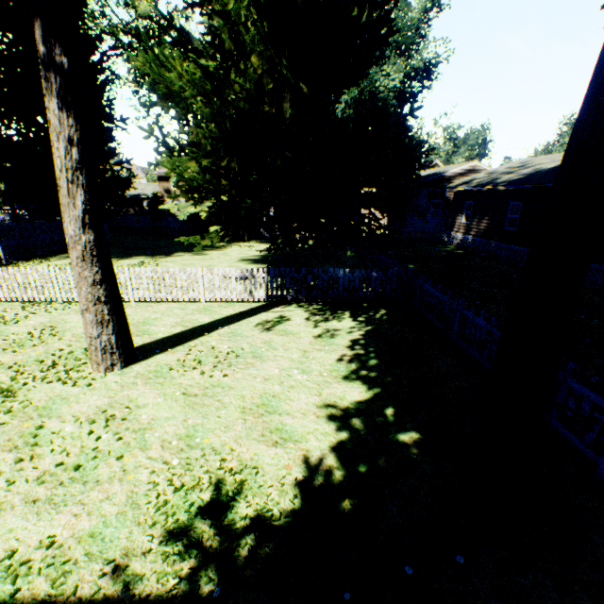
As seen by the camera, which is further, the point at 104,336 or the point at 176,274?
the point at 176,274

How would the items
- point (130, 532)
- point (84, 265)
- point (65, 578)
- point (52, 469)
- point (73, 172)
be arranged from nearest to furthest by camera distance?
1. point (65, 578)
2. point (130, 532)
3. point (52, 469)
4. point (73, 172)
5. point (84, 265)

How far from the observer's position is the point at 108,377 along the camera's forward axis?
6.49m

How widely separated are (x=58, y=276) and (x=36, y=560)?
9868mm

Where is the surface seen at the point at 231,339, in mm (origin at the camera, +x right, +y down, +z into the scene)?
(-1926, 1021, 8273)

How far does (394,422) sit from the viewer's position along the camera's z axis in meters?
5.30

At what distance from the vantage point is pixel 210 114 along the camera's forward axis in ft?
32.2

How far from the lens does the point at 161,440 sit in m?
4.82

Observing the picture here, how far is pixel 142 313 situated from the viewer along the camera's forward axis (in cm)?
995

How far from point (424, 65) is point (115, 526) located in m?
46.2

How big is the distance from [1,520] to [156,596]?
2.28 metres

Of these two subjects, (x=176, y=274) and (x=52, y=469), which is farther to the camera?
(x=176, y=274)

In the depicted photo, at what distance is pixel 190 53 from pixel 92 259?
31.3 feet

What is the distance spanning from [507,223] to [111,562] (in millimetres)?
22936

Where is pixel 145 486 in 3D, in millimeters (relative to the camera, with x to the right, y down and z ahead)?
(-2097, 2477, 4055)

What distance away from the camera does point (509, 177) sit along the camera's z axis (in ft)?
61.7

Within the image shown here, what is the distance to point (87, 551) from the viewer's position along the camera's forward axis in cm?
331

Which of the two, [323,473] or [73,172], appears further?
[73,172]

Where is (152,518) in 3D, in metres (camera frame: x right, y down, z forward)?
(-1.81, 2.62, 3.65)

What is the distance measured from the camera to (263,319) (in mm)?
9641

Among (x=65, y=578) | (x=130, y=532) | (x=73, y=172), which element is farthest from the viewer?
(x=73, y=172)

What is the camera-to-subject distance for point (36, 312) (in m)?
9.77

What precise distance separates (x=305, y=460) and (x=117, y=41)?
45.9m
